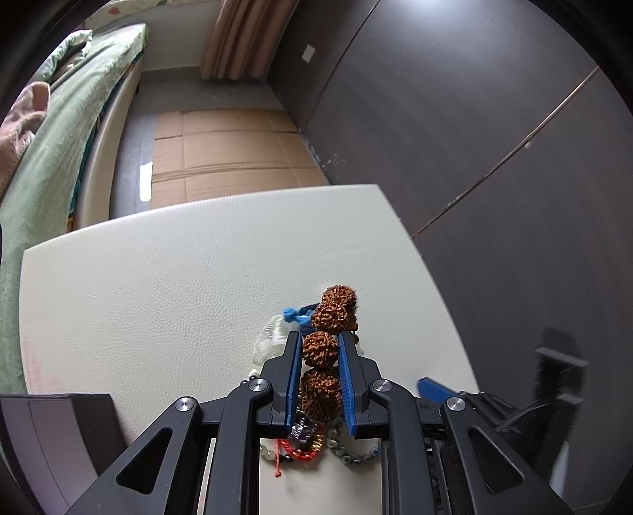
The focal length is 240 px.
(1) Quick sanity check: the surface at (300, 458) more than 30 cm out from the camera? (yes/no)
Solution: no
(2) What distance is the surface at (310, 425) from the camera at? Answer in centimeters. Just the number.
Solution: 15.5
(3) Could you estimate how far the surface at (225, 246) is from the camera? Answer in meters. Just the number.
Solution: 0.195
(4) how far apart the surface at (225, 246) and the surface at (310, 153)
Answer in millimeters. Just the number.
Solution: 967
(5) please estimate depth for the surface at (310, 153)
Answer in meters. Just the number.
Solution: 1.006
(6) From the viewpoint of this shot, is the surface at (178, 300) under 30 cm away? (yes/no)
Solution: yes
